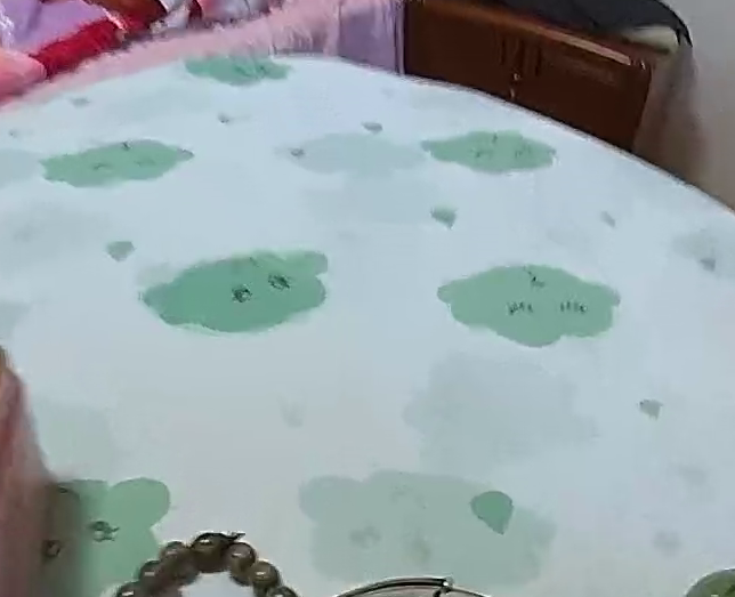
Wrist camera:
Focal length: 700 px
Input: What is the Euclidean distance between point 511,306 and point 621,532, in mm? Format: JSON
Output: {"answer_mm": 97}
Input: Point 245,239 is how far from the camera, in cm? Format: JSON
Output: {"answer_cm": 27.0}
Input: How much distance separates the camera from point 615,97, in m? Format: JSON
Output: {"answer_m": 1.254}
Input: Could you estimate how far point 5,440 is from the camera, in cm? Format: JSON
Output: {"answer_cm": 13.4}
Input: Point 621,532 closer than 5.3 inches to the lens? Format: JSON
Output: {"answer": false}
